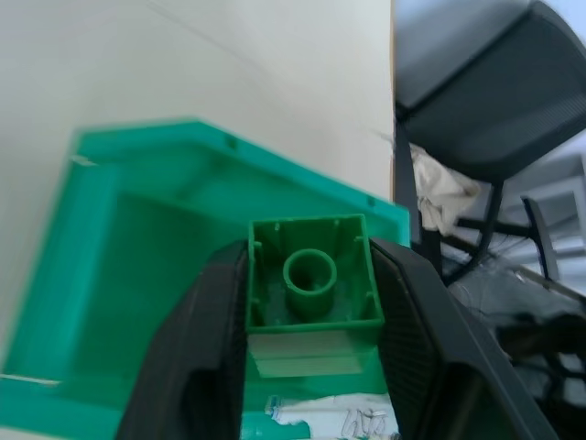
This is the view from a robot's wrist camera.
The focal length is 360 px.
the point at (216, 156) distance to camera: 16.6 centimeters.
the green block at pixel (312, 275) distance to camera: 9.5 centimeters.
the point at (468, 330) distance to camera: 6.4 centimeters.
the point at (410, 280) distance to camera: 7.0 centimeters.
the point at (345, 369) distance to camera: 10.4 centimeters.
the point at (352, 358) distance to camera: 9.5 centimeters.
